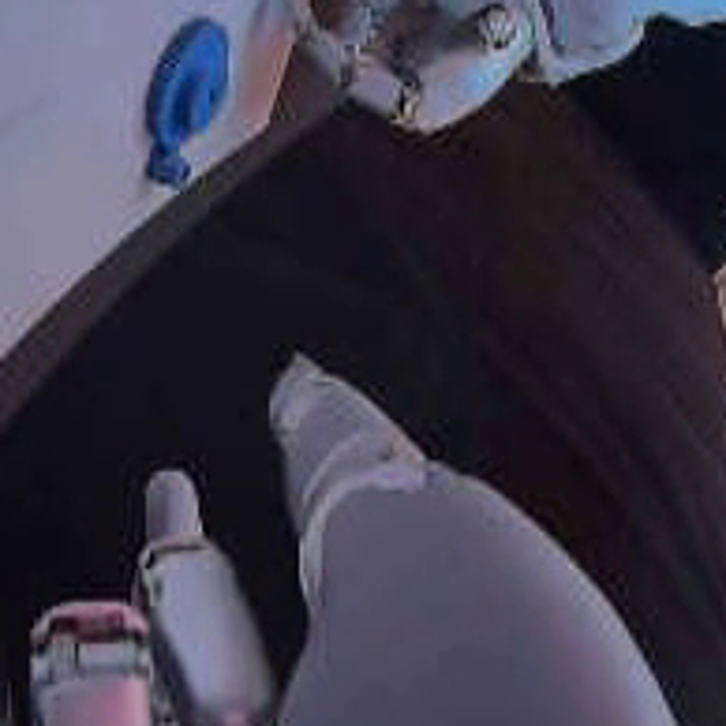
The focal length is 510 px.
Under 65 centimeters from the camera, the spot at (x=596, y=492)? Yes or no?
no
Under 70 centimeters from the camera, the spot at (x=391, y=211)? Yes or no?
no
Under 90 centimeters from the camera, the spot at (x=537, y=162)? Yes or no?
no
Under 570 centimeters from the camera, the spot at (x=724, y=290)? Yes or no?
yes
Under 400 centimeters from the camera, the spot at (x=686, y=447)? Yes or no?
yes
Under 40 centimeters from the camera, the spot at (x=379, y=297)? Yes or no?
no
